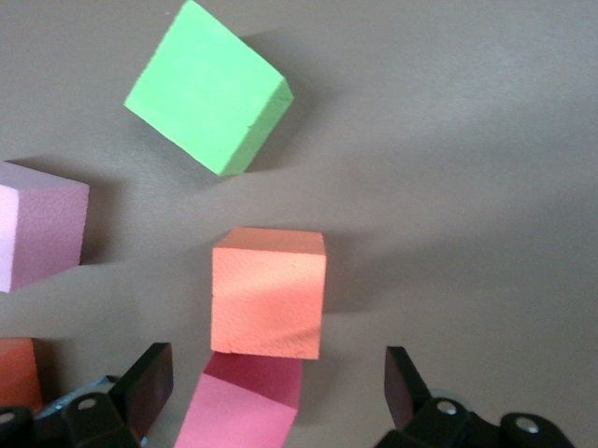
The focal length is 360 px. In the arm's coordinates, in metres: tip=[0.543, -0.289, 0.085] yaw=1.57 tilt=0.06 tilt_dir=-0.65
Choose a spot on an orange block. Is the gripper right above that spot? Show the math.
Orange block: at (268, 292)
Going straight down, the gripper lands at: (285, 335)
Offset right in the image ~ -0.008 m
Offset up in the image ~ 0.024 m
Image right, in the arm's axes = (cos(yaw), sin(yaw)) = (cos(1.57), sin(1.57)) = (0.001, 1.000)
Image up, in the arm's axes = (-sin(yaw), cos(yaw)) = (-1.000, 0.001)
Move = offset right * image right + offset up * image up = -0.008 * (0.001, 1.000) + 0.024 * (-1.000, 0.001) = (-0.024, -0.008) m
New position = tip + move = (0.543, -0.289) + (-0.024, -0.008) = (0.519, -0.297) m
Distance to move = sqrt((-0.024)**2 + (-0.008)**2) = 0.025 m
Lined up (within 0.02 m)? 0.025 >= 0.02, so no
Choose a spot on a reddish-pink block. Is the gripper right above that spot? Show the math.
Reddish-pink block: at (245, 406)
Going straight down, the gripper lands at: (285, 335)
Offset right in the image ~ -0.024 m
Offset up in the image ~ -0.046 m
Image right, in the arm's axes = (cos(yaw), sin(yaw)) = (cos(1.57), sin(1.57)) = (0.001, 1.000)
Image up, in the arm's axes = (-sin(yaw), cos(yaw)) = (-1.000, 0.001)
Move = offset right * image right + offset up * image up = -0.024 * (0.001, 1.000) + (-0.046) * (-1.000, 0.001) = (0.046, -0.024) m
New position = tip + move = (0.543, -0.289) + (0.046, -0.024) = (0.589, -0.313) m
Distance to move = sqrt(0.046**2 + (-0.024)**2) = 0.052 m
Lined up (within 0.02 m)? 0.052 >= 0.02, so no
